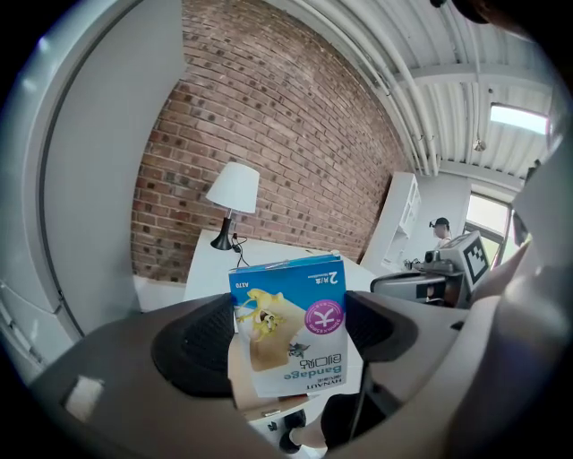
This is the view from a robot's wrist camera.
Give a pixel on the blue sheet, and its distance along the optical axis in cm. I can't answer that: there isn't a blue sheet in the photo.
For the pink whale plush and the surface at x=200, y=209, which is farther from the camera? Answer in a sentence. I can't answer that: there isn't a pink whale plush in the photo.
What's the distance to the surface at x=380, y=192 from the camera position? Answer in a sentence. It's about 151.1 cm away.
